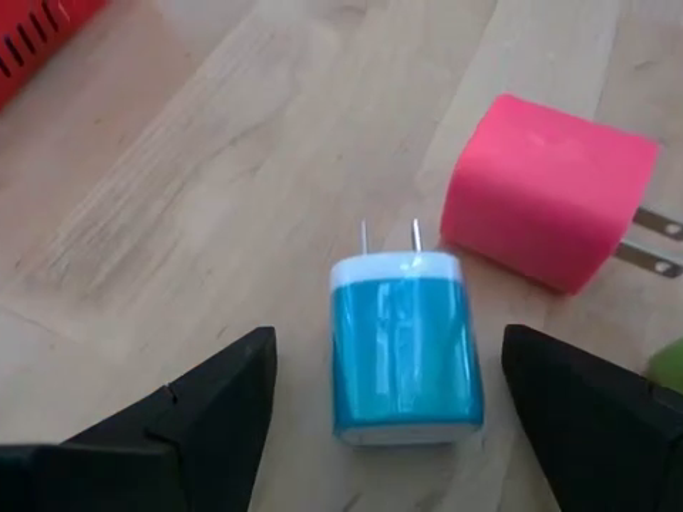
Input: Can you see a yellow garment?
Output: No.
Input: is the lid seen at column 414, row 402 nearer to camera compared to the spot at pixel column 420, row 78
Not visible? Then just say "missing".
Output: missing
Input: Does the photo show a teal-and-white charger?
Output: Yes.
